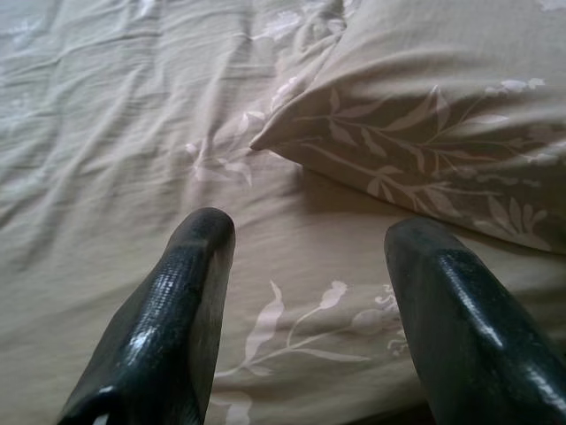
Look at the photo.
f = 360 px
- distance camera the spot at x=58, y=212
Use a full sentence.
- The spot at x=58, y=212 has a depth from the camera of 37.6 centimetres.
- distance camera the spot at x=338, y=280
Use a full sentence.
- The spot at x=338, y=280 has a depth from the camera of 32.2 centimetres.
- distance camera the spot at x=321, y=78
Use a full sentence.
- The spot at x=321, y=78 has a depth from the camera of 31.2 centimetres.
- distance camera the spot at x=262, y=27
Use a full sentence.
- The spot at x=262, y=27 has a depth from the camera of 51.4 centimetres.
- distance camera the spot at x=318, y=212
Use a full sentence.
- The spot at x=318, y=212 has a depth from the camera of 35.7 centimetres.
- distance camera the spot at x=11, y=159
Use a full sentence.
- The spot at x=11, y=159 has a depth from the camera of 41.7 centimetres.
